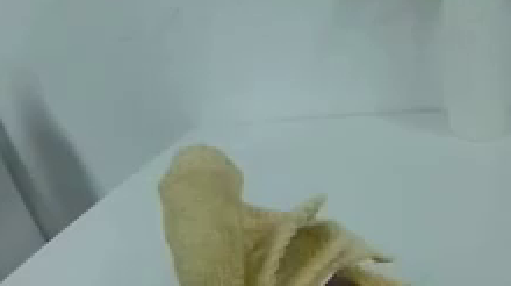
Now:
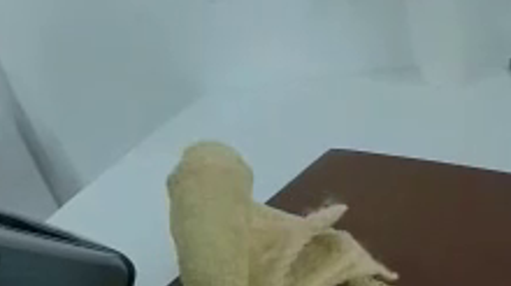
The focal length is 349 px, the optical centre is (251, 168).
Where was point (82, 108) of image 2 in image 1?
[63, 132]
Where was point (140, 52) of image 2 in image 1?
[124, 76]
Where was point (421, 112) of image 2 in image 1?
[454, 178]
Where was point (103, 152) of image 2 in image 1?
[85, 180]
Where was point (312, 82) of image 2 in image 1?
[318, 122]
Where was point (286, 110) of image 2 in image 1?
[286, 161]
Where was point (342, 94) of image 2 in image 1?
[354, 142]
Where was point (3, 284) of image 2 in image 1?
moved
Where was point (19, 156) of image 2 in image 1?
out of view
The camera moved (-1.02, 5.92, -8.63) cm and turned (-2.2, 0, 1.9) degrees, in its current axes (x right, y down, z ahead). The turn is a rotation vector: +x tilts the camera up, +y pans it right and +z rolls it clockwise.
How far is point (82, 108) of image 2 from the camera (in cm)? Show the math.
Match in image 1: (63, 132)
Lens distortion: too large to triangulate
Estimated depth: about 88.2 cm
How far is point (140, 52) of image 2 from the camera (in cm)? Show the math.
Match in image 1: (124, 76)
Lens distortion: too large to triangulate
Estimated depth: about 72.4 cm
